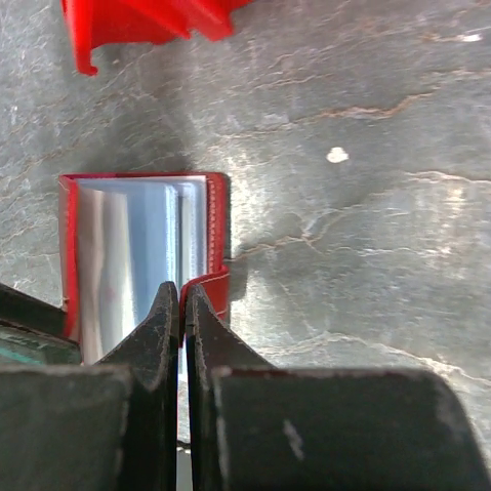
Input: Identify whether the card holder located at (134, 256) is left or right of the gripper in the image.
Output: left
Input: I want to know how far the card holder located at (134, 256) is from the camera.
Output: 183 mm
